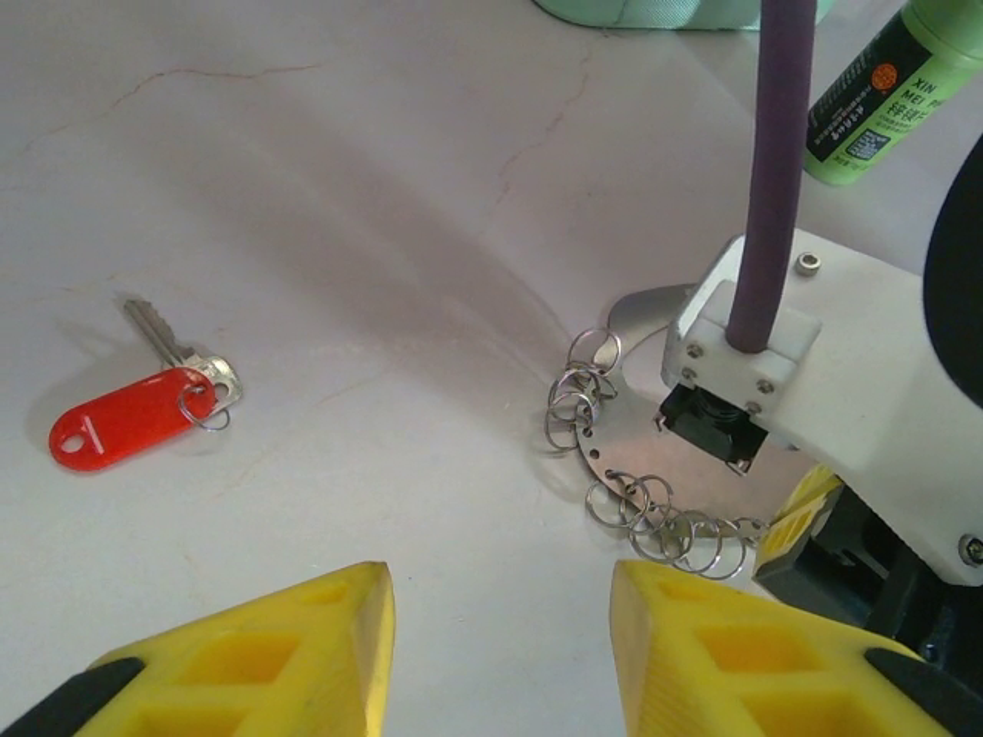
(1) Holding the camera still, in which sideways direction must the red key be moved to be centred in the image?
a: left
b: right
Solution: b
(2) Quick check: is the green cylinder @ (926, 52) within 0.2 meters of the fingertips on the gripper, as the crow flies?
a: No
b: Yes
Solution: a
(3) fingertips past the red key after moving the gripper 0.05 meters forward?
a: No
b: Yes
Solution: a
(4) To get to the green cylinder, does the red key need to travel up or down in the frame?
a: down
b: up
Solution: b
